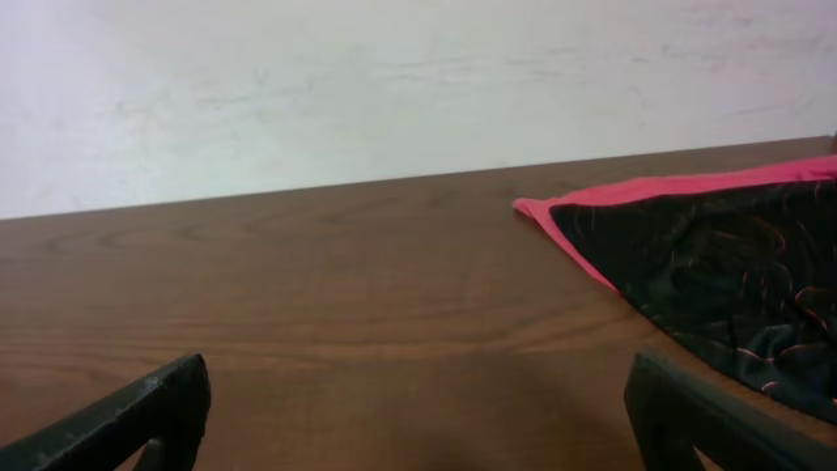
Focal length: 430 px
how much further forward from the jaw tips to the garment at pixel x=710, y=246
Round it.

28 cm

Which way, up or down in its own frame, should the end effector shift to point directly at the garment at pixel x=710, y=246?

Down

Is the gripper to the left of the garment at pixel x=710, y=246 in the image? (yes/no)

Yes

